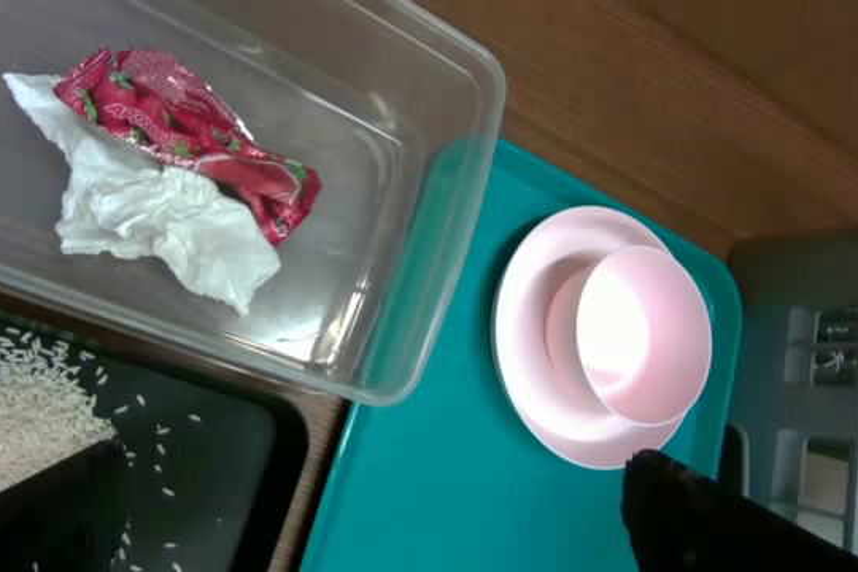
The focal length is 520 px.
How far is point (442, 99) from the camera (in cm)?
29.5
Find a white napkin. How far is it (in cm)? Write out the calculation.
Location: (143, 208)
Endpoints: (86, 253), (150, 158)
Apparent size = √((150 - 86)² + (253 - 158)²) = 115 px
Real size ≈ 5.7 cm
Depth = focal length · real size / apparent size = 520 · 5.7 / 115 = 25.8 cm
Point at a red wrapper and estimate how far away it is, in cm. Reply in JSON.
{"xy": [129, 89], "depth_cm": 25.2}
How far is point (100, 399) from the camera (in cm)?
27.0
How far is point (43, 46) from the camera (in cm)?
28.2
